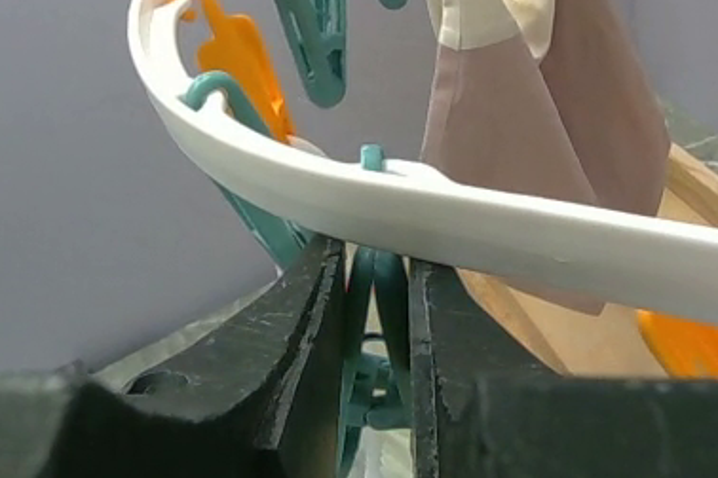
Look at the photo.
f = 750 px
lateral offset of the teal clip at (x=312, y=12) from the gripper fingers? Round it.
Left: 1 inch.

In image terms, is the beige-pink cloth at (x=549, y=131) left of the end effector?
No.

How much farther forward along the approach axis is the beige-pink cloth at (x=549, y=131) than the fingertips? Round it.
4 inches.

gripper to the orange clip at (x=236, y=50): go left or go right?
Left.

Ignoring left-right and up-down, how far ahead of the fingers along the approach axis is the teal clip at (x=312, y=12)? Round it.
5 inches.

